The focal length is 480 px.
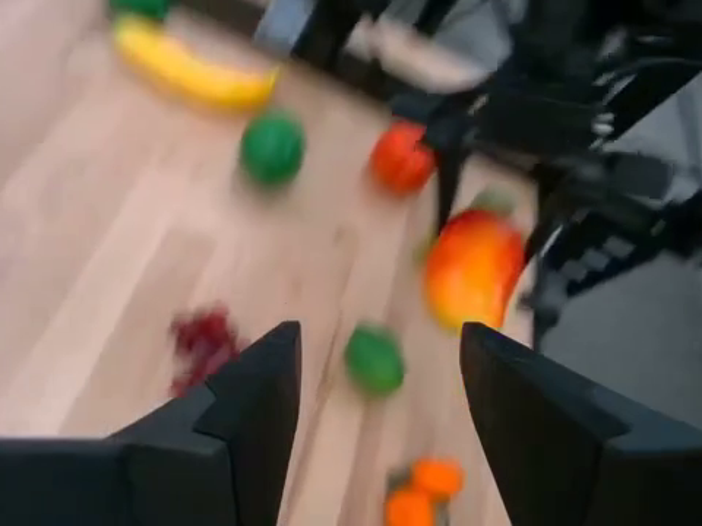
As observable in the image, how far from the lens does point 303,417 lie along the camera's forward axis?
42.1 centimetres

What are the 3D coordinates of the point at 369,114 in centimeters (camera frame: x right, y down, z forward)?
(2.4, -19.5, 62.7)

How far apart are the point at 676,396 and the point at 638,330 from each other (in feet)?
0.85

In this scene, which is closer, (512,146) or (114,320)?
(512,146)

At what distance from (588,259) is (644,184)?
0.54 meters

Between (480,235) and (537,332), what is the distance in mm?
307

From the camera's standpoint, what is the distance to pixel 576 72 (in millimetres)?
275

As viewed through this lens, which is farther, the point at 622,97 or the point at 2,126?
the point at 622,97

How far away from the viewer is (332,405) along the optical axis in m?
0.44

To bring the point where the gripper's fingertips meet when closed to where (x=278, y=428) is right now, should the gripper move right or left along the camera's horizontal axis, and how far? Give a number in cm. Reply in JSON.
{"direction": "left", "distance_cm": 2.0}

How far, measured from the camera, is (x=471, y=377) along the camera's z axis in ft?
0.33

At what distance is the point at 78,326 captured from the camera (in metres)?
0.38

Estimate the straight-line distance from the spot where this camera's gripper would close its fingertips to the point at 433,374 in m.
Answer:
0.40

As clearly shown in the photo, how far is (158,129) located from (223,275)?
0.18 metres

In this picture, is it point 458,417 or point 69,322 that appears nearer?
point 69,322

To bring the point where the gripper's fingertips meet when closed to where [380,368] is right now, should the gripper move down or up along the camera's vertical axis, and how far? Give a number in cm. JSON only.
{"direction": "down", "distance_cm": 7.5}

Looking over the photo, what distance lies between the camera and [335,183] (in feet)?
1.82

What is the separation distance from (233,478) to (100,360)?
37.4cm

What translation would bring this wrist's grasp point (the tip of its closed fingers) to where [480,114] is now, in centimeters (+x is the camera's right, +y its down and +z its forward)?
(7.6, -11.5, 19.6)

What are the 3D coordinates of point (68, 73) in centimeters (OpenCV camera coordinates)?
(-29.5, -19.7, 48.3)

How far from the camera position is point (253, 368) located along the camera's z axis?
0.263 ft

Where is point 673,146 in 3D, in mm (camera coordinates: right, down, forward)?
(1768, -638, 2631)

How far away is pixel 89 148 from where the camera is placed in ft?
1.49

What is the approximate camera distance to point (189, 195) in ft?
1.56

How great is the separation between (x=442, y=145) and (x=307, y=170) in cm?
25.5

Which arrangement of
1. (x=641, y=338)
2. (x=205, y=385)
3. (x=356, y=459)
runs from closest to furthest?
(x=205, y=385) → (x=356, y=459) → (x=641, y=338)

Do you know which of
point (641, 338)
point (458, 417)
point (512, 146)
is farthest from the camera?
point (641, 338)
